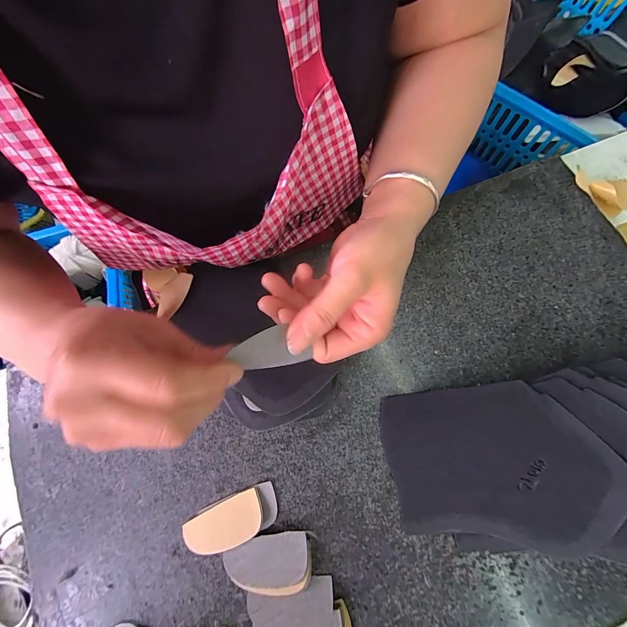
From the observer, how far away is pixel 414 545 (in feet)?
0.81

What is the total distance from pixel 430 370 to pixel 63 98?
313mm

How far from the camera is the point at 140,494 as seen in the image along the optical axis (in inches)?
10.56

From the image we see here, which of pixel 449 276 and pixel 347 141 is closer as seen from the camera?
pixel 347 141

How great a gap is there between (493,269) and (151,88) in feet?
1.01

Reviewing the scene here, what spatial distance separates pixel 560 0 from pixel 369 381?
87.6cm

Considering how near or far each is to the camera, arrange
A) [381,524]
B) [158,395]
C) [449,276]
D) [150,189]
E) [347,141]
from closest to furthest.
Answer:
[158,395], [150,189], [347,141], [381,524], [449,276]

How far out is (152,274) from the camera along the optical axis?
0.33 meters

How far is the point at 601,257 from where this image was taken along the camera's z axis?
287mm

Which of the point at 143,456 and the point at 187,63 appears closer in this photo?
the point at 187,63

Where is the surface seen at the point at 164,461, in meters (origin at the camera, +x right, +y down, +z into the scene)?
(-0.139, 0.138, 0.274)

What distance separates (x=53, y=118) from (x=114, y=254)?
122mm

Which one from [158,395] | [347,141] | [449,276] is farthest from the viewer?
[449,276]

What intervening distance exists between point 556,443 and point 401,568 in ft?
0.53

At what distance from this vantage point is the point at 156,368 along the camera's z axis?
140mm

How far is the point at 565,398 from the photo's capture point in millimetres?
227

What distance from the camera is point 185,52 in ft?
0.51

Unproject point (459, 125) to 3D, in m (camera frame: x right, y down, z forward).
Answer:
(0.119, -0.152, 0.237)

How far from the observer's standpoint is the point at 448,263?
29.6cm

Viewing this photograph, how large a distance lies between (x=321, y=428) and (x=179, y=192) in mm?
227

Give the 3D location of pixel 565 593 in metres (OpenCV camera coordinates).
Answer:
(0.201, 0.223, 0.233)

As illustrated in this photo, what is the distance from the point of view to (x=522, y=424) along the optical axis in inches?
9.17
